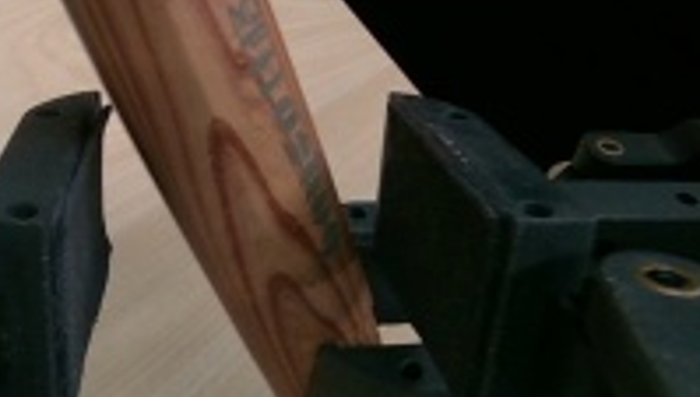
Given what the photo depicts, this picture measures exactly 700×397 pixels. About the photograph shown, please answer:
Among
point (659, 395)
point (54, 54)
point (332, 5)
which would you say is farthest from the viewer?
point (332, 5)

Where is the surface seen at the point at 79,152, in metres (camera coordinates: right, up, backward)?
(-0.032, 0.005, -0.088)

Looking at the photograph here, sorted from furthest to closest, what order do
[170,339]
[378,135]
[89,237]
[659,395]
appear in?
[378,135]
[170,339]
[89,237]
[659,395]

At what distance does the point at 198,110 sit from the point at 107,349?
139 millimetres

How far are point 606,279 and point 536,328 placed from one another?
11 mm

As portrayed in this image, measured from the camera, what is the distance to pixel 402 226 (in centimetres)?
10.5

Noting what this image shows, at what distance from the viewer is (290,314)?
108mm

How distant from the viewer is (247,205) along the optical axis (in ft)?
0.318

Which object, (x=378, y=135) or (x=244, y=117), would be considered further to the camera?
(x=378, y=135)

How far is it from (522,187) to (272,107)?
31 millimetres

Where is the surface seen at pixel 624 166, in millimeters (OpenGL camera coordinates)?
(49, 6, -154)

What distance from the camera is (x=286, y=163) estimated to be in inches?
3.89

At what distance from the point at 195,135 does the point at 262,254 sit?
19 millimetres

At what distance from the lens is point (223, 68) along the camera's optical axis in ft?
0.294

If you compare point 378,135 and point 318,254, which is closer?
point 318,254

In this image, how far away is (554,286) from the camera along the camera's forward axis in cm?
8.5

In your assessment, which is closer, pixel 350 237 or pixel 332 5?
pixel 350 237

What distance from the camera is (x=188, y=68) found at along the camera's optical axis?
8.7 cm

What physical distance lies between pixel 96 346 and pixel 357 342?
117 mm

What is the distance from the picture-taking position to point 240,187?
0.095 meters

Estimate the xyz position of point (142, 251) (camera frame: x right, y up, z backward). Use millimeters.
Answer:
(-66, -17, -237)

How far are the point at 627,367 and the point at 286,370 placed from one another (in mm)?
55

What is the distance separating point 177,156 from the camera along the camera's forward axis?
9.3 centimetres
